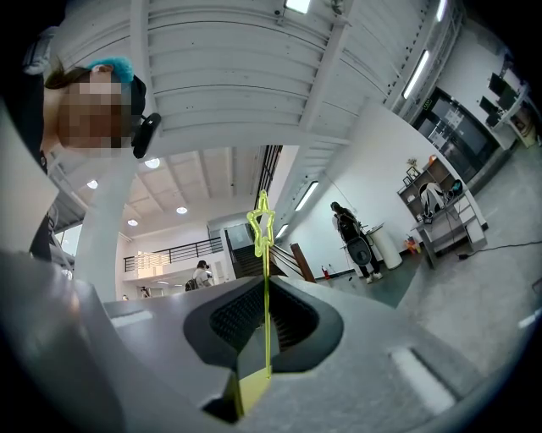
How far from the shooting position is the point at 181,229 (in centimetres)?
642.5

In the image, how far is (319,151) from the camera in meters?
2.459

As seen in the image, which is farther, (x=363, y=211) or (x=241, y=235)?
(x=241, y=235)

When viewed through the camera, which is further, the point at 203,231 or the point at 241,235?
the point at 241,235

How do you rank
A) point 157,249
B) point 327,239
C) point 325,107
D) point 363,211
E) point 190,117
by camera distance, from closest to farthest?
point 190,117
point 325,107
point 363,211
point 327,239
point 157,249

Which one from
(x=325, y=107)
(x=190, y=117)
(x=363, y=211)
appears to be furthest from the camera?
(x=363, y=211)

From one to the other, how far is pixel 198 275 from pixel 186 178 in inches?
206.84

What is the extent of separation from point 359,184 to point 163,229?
8811 millimetres

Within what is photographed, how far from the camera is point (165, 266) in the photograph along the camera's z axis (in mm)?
5093

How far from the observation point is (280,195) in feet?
9.675

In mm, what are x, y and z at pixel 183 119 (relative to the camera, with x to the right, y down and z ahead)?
(-1006, -1125, 1157)

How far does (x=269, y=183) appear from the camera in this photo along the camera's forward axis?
3638 mm

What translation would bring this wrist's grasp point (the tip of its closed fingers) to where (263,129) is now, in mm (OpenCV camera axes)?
(-47, -1182, 1433)

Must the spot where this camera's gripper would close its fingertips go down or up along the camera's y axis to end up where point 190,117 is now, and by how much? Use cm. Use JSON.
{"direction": "up", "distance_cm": 121.0}

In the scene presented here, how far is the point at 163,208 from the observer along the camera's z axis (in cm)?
645.3

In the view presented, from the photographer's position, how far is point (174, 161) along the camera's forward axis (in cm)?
470.3

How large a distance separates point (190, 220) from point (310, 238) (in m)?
6.411

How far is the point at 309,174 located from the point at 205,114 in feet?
8.371

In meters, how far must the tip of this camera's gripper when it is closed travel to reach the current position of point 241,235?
8.009

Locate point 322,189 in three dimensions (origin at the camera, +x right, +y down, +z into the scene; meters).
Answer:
(1.477, -0.655, 3.301)

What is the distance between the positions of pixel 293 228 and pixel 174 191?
632.2 centimetres

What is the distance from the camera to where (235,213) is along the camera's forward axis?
7533 mm

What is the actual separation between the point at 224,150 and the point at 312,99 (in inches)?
192.71

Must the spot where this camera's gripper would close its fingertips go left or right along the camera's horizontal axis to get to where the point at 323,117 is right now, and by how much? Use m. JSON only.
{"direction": "right", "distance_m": 0.955}

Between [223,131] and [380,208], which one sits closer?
[223,131]

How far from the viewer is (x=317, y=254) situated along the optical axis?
404.5cm

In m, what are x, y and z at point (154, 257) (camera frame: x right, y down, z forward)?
(-5.942, 2.297, 5.243)
